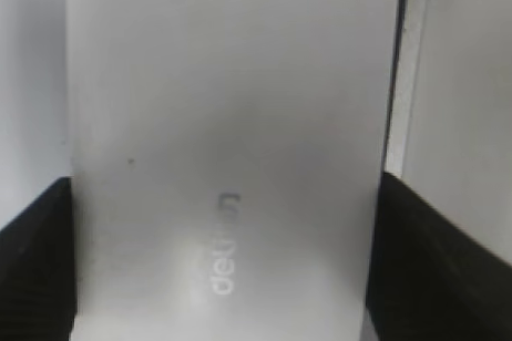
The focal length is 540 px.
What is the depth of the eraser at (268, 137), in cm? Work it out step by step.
True size ≈ 5.9 cm
Endpoints: (71, 137), (384, 137)
Size in the image = 384 - 71 = 313 px
Distance = focal length · true size / size in the image = 540 · 5.9 / 313 = 10.2 cm
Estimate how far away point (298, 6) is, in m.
0.10
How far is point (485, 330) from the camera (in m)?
0.07
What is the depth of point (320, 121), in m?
0.10
